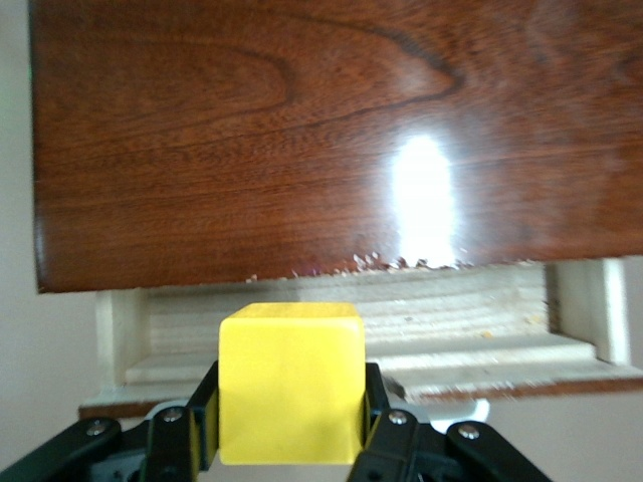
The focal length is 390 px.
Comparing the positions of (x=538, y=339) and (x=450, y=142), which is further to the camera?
(x=538, y=339)

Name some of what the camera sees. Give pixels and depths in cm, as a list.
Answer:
- yellow block [291, 382]: 13.1 cm
- drawer [402, 321]: 28.3 cm

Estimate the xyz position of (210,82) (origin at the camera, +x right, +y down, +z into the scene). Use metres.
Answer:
(-0.060, -0.085, 0.205)

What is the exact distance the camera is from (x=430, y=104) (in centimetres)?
20.4

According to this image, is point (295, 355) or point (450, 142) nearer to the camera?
point (295, 355)

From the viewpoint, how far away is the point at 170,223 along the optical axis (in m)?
0.20

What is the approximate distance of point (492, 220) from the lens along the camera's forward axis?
7.93 inches

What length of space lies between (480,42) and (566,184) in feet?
0.29

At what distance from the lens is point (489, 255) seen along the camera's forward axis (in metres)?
0.20

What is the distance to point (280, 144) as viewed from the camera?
0.20 m

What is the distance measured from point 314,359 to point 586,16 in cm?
22.7

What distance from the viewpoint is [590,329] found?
0.851ft

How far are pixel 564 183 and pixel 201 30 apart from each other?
0.686 ft

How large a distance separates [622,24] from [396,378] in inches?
9.09

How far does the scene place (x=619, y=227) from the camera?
202 millimetres

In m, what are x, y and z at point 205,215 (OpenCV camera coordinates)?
(-0.061, -0.014, 0.201)

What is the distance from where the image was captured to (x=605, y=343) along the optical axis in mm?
247

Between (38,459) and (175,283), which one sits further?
(175,283)
